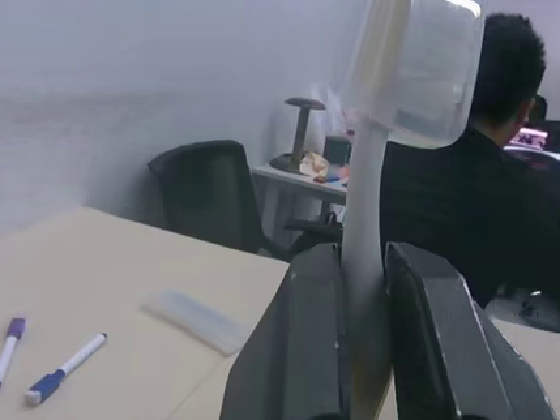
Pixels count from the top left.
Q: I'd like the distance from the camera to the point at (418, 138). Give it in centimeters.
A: 10.4 cm
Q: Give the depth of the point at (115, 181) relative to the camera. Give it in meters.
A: 1.014 m
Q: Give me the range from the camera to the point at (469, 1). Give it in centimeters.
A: 11.1 cm
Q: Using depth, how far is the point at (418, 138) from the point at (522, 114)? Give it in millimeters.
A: 937 mm
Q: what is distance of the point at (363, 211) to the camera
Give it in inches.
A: 3.7 in
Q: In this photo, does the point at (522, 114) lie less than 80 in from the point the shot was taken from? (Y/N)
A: Y
